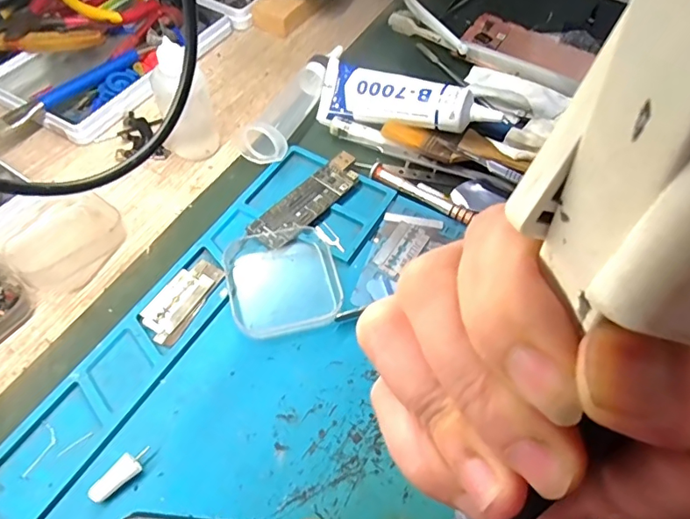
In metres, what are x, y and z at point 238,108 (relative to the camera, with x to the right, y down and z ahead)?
(-0.083, -0.118, 0.403)

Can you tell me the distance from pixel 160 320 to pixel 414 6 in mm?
364

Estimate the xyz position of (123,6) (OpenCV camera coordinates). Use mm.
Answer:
(-193, -220, 454)

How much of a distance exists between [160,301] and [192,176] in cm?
10.5

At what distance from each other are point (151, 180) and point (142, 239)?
5.1 centimetres

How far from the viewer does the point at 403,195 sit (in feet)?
1.139

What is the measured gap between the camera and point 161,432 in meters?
0.255

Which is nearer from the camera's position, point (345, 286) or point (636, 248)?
point (636, 248)

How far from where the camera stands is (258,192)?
34.5 centimetres

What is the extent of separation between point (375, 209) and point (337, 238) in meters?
0.033

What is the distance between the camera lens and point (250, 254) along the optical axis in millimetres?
311

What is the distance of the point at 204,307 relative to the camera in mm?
292

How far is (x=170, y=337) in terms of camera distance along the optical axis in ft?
0.928

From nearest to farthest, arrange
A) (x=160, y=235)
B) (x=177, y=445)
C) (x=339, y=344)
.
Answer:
(x=177, y=445), (x=339, y=344), (x=160, y=235)

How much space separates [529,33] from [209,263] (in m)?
0.356

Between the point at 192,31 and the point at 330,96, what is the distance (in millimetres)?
202

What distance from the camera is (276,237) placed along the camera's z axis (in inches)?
12.55

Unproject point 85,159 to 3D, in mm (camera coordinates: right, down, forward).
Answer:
(-185, -71, 367)

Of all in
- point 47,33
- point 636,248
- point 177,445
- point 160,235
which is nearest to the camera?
point 636,248

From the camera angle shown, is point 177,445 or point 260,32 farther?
point 260,32

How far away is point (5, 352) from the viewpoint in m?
0.281

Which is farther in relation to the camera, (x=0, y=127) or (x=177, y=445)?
(x=0, y=127)

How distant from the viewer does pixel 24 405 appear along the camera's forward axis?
0.865 feet
